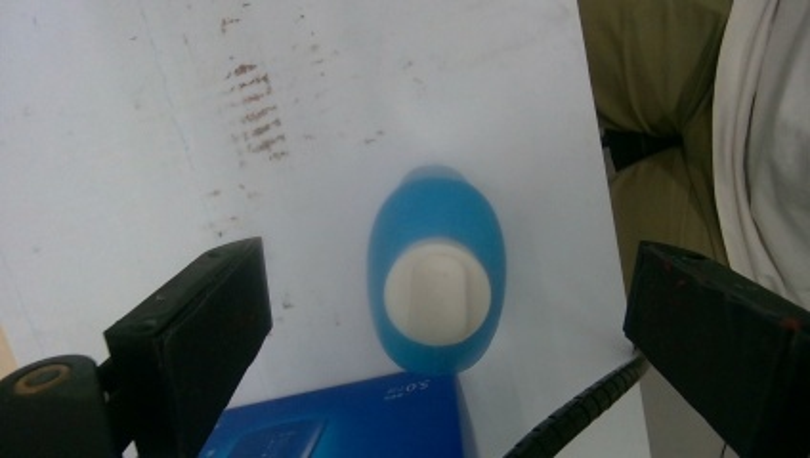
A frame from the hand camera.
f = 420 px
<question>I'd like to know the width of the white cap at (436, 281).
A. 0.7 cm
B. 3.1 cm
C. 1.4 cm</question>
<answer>B</answer>
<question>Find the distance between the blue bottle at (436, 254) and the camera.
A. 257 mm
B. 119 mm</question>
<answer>B</answer>
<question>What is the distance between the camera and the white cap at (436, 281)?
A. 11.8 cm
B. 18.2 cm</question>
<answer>A</answer>
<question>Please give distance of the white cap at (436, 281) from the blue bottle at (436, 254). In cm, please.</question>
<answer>0.8 cm</answer>
